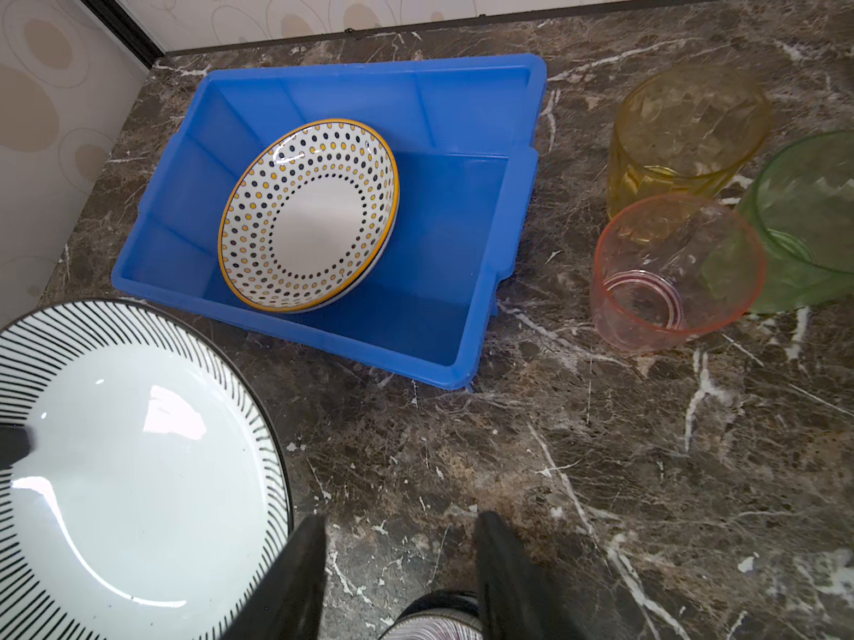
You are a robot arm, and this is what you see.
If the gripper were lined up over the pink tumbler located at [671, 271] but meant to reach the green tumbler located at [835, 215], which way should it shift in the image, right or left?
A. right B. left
A. right
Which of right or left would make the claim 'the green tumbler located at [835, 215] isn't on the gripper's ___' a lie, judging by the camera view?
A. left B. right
B. right
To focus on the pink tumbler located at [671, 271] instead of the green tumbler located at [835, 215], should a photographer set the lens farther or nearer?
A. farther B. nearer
A. farther
